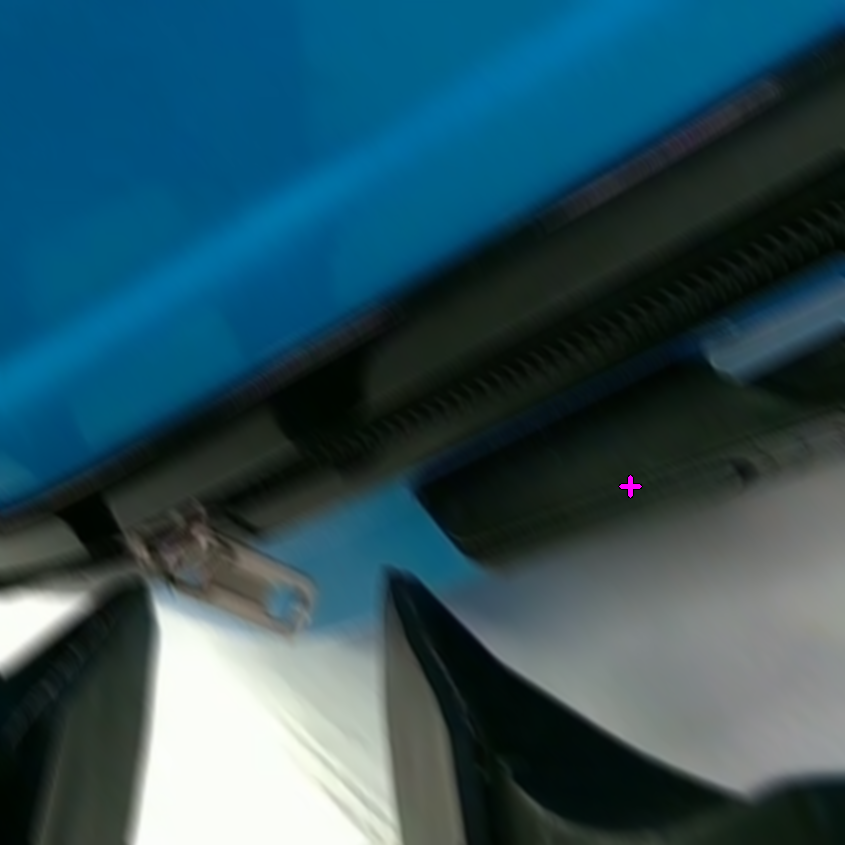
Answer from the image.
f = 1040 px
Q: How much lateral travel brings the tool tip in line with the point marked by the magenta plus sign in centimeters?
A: Right by 5.5 cm.
